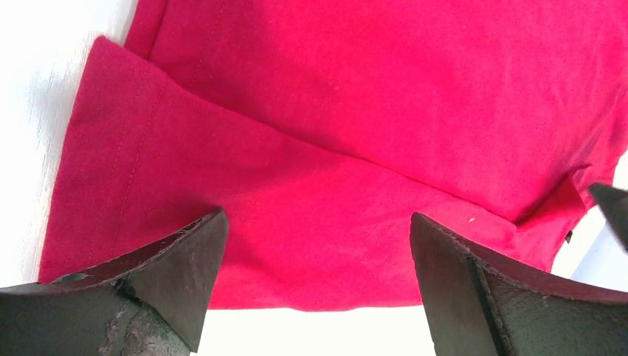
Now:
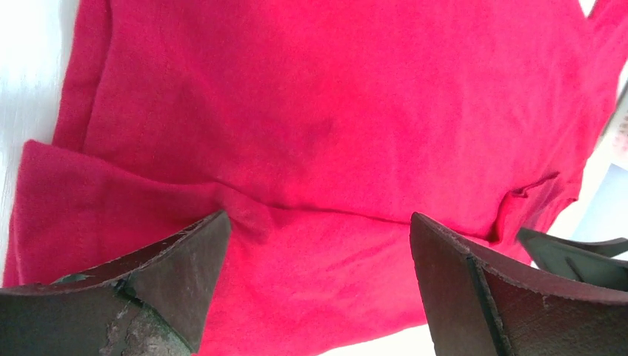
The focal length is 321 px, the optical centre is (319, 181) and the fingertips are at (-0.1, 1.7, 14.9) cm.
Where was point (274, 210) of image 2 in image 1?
[316, 149]
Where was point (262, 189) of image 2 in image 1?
[305, 125]
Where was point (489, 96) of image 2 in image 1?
[531, 68]
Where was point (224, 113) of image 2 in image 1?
[280, 40]
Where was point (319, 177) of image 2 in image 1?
[361, 123]
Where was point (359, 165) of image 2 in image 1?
[399, 116]
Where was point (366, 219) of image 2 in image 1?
[402, 176]
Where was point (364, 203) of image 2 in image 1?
[402, 159]
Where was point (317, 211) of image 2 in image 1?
[355, 157]
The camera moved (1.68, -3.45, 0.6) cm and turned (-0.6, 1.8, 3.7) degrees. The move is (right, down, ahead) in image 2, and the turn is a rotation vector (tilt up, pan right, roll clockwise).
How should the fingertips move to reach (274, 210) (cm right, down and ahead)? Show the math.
Match in image 1: (316, 149)
Lens distortion: small
With the camera's turn undone = (316, 149) rotated by (0.6, -1.8, -3.7) degrees = (304, 146)
Shift in y = 146 - 210 = -64 px
Pixels from centre = 146 - 181 = -35 px
Depth = (focal length × move down - pixels from centre × move ahead) / shift = (321 × (-3.45) - (-35) × 0.6) / (-64) = (-1107.45 - (-21)) / (-64) = -1086.45 / (-64) = 17.0 cm
Right of the camera = (x - centre x) × depth / focal length = (274 - 319) × 17.0 / 321 = -2.4 cm
Down from the camera = (y - centre y) × depth / focal length = (210 - 181) × 17.0 / 321 = 1.5 cm
Offset = (right, down, depth) - fingertips = (-2.4, 1.5, 17.0) - (-0.1, 1.7, 14.9) = (-2.3, -0.2, 2.1) cm
If I closed now, would that point be between the fingertips? maybe
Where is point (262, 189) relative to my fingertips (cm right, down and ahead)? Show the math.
Match in image 1: (305, 125)
Lens distortion: small
With the camera's turn undone = (305, 125) rotated by (0.6, -1.8, -3.7) degrees = (291, 123)
Shift in y = 123 - 189 = -66 px
Pixels from centre = 123 - 181 = -58 px
Depth = (focal length × move down - pixels from centre × move ahead) / shift = (321 × (-3.45) - (-58) × 0.6) / (-66) = (-1107.45 - (-34.8)) / (-66) = -1072.65 / (-66) = 16.3 cm
Right of the camera = (x - centre x) × depth / focal length = (262 - 319) × 16.3 / 321 = -2.9 cm
Down from the camera = (y - centre y) × depth / focal length = (189 - 181) × 16.3 / 321 = 0.4 cm
Offset = (right, down, depth) - fingertips = (-2.9, 0.4, 16.3) - (-0.1, 1.7, 14.9) = (-2.8, -1.3, 1.4) cm
If I closed now, would that point be between the fingertips? no
